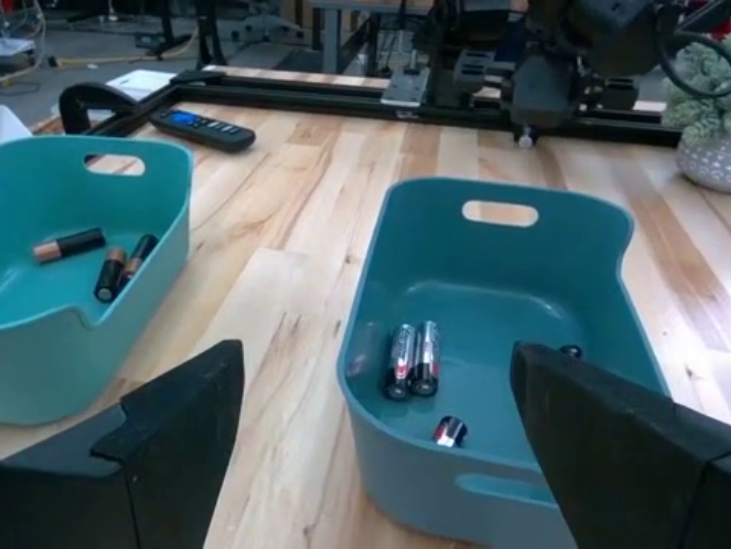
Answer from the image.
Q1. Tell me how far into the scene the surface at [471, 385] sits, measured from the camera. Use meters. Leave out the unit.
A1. 0.285

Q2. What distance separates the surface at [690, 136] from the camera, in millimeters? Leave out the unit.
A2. 491

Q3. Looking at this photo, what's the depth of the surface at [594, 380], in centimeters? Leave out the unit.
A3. 8.5

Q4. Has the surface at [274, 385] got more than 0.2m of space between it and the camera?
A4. yes

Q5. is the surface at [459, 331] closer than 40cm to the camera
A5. yes

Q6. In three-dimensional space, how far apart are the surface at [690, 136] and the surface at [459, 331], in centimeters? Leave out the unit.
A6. 34.9

